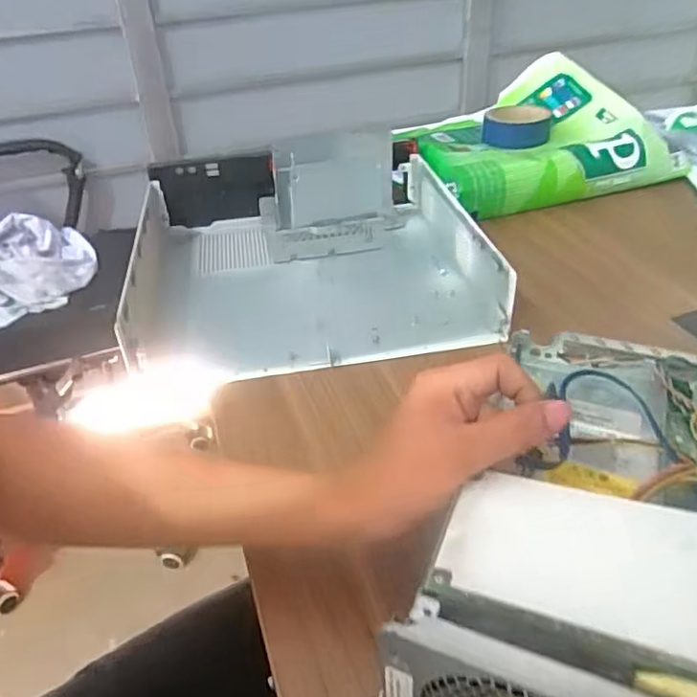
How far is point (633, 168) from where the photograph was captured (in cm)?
79.1

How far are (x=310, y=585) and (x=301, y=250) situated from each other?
40.2 centimetres

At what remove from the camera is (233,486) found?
34.0 centimetres

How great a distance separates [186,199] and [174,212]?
0.020 m

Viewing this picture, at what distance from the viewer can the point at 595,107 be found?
84.4 cm

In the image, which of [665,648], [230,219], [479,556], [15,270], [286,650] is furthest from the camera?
[15,270]

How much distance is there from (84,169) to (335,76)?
560 millimetres

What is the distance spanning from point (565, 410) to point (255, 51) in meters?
1.162

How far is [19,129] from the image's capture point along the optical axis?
1134 mm

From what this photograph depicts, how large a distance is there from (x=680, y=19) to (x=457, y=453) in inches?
70.68

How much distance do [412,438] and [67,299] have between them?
3.041ft

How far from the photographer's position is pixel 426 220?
75.6 cm

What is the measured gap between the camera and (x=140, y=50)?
1.166 metres

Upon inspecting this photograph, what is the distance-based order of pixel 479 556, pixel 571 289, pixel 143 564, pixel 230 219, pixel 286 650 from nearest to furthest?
pixel 479 556
pixel 286 650
pixel 571 289
pixel 230 219
pixel 143 564

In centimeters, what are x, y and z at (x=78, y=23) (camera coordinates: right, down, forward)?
(-48.1, -58.0, 110.4)

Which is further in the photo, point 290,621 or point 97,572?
point 97,572

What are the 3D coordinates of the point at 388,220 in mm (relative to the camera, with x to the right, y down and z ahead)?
(49, -157, 762)

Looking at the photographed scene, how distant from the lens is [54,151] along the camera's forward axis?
1171 mm

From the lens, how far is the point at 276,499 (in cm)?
33.5

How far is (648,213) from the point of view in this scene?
768 millimetres

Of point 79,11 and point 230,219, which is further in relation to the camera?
point 79,11

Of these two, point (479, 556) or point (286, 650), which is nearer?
point (479, 556)

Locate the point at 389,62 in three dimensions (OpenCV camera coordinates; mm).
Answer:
(92, -644, 1394)
